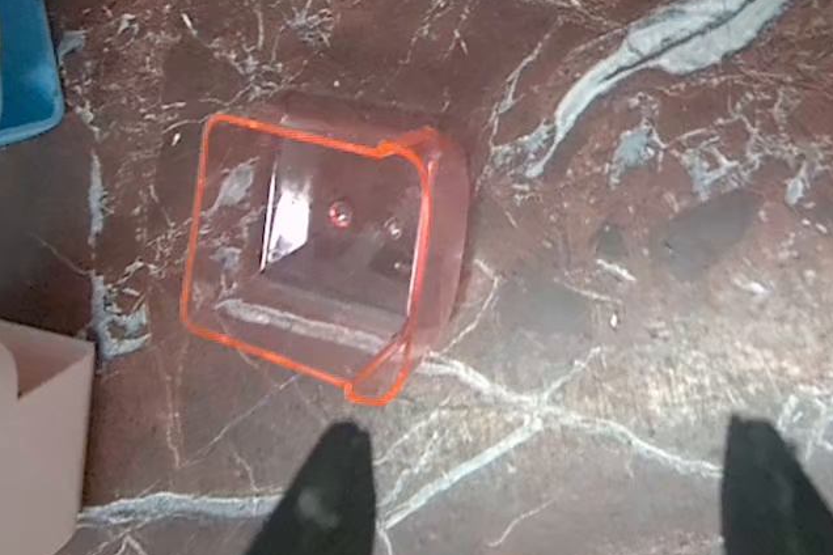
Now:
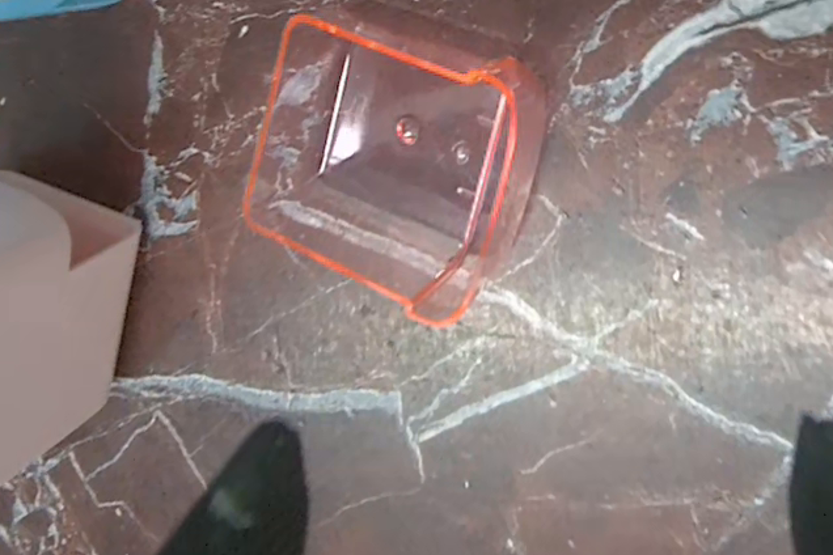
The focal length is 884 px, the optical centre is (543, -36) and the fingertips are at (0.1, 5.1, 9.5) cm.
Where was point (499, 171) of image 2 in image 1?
[430, 241]
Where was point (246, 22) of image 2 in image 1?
[178, 130]
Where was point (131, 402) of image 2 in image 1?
[100, 531]
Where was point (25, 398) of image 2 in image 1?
out of view
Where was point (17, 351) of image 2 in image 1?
out of view
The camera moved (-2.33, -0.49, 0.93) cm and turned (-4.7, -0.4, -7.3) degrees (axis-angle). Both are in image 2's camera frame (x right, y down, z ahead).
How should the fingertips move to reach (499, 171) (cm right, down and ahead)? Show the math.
Match in image 1: (430, 241)
Lens distortion: small
Corrected for the turn = (430, 241) rotated by (4.7, 0.4, 7.3) degrees = (410, 147)
Shift in x = 410 - 499 = -89 px
Pixels from centre = 410 - 543 = -133 px
Depth = (focal length * move right - pixels from centre * move ahead) / shift = (884 * (-2.33) - (-133) * 0.93) / (-89) = (-2059.72 - (-123.69)) / (-89) = -1936.03 / (-89) = 21.8 cm
Right of the camera ~ -1.1 cm
Down from the camera ~ 4.8 cm
Offset = (right, down, depth) - fingertips = (-1.1, 4.8, 21.8) - (0.1, 5.1, 9.5) = (-1.2, -0.3, 12.3) cm
Between the fingers? no
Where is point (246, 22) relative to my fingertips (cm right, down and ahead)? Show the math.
Match in image 1: (178, 130)
Lens distortion: small
Corrected for the turn = (178, 130) rotated by (4.7, 0.4, 7.3) degrees = (175, 9)
Shift in x = 175 - 246 = -71 px
Pixels from centre = 175 - 543 = -368 px
Depth = (focal length * move right - pixels from centre * move ahead) / shift = (884 * (-2.33) - (-368) * 0.93) / (-71) = (-2059.72 - (-342.24)) / (-71) = -1717.48 / (-71) = 24.2 cm
Right of the camera = (x - centre x) * depth / focal length = (246 - 543) * 24.2 / 884 = -8.1 cm
Down from the camera = (y - centre y) * depth / focal length = (22 - (-36)) * 24.2 / 884 = 1.6 cm
Offset = (right, down, depth) - fingertips = (-8.1, 1.6, 24.2) - (0.1, 5.1, 9.5) = (-8.2, -3.5, 14.7) cm
Between the fingers? no
